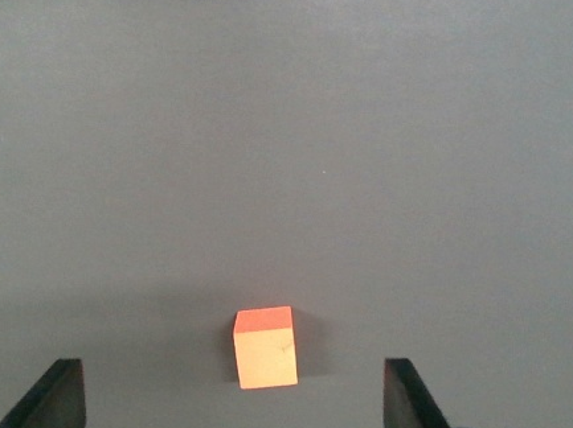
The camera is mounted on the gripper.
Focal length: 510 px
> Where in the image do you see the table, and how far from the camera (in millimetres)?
(234,399), 607 mm
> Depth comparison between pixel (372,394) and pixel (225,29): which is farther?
pixel (372,394)
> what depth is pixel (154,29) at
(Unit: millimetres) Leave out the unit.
521
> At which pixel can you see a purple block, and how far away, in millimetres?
not in the image
